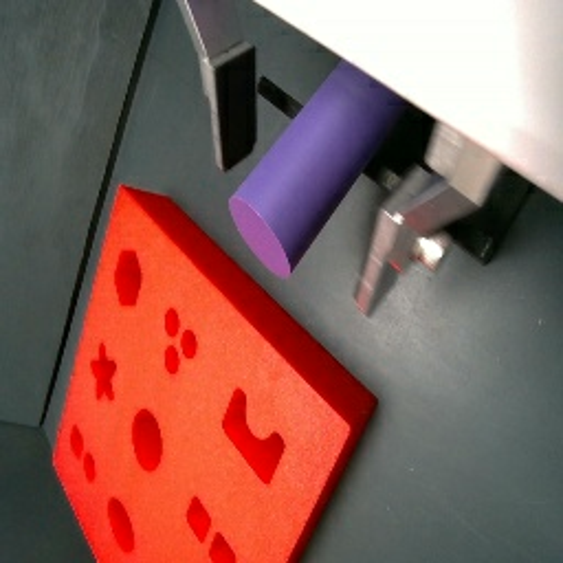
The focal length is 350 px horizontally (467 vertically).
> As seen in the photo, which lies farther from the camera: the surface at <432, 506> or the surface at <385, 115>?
The surface at <432, 506>
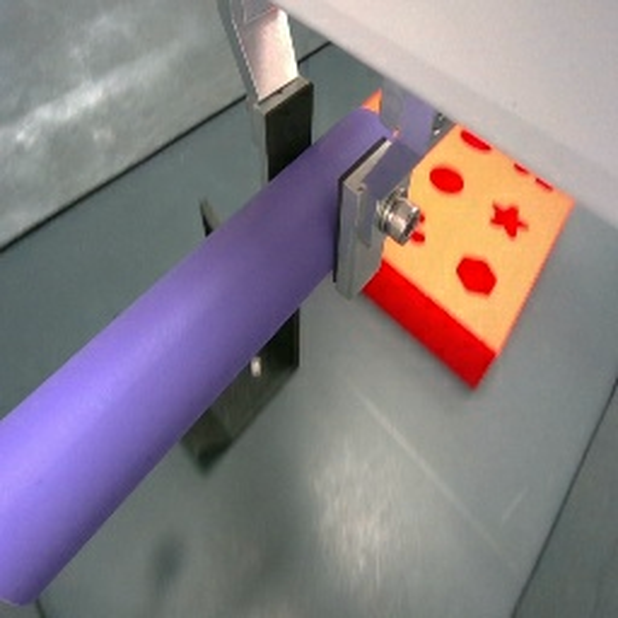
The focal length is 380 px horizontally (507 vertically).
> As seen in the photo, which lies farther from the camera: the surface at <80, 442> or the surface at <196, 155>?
The surface at <196, 155>
